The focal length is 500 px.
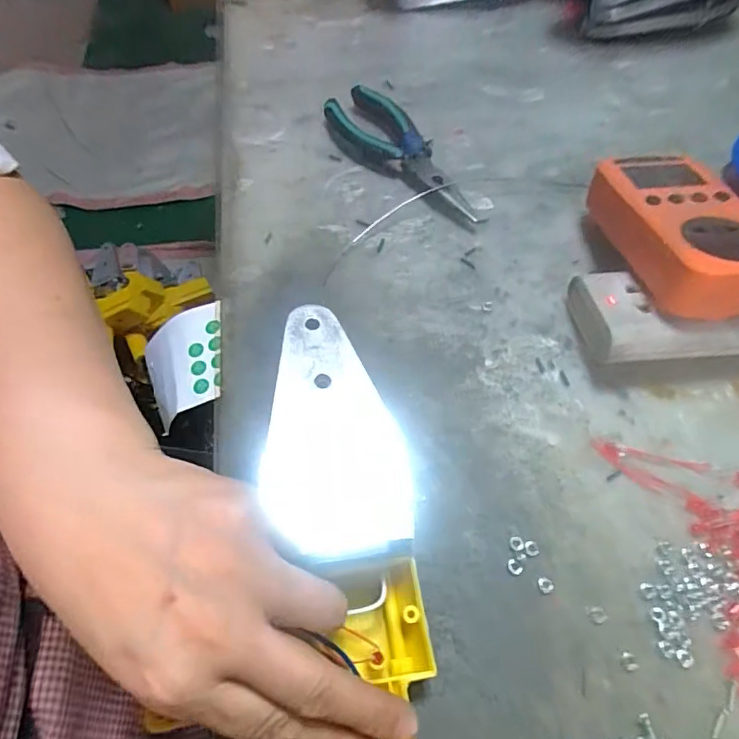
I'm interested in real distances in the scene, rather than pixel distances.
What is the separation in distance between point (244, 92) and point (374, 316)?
25.1 cm

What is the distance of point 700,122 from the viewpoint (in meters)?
0.425

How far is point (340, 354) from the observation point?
0.273m

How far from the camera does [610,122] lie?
0.413m

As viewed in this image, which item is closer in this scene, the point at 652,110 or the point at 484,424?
the point at 484,424

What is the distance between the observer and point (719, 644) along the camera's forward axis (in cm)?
23.1

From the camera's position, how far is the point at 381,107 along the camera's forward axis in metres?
0.396

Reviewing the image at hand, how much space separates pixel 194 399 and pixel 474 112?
13.01 inches

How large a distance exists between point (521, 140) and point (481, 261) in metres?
0.134

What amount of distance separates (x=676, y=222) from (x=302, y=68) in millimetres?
339

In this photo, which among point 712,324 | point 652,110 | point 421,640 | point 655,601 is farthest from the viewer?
point 652,110

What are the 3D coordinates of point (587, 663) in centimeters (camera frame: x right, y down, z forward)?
(10.0, 13.5, 23.0)

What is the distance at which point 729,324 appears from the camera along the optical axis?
0.909ft

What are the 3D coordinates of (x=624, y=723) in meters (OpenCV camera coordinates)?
(0.110, 0.153, 0.217)

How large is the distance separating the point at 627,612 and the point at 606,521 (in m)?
0.043

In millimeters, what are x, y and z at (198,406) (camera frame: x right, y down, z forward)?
(-101, 22, 297)

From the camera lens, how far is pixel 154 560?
16.6 centimetres

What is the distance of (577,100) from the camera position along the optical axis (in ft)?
1.397

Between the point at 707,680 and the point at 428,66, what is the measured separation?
47.8 cm

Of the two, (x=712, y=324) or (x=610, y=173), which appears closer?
(x=712, y=324)

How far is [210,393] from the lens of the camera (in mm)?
300

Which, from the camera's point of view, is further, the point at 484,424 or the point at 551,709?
the point at 484,424

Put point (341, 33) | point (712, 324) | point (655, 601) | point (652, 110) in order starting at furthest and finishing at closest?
1. point (341, 33)
2. point (652, 110)
3. point (712, 324)
4. point (655, 601)
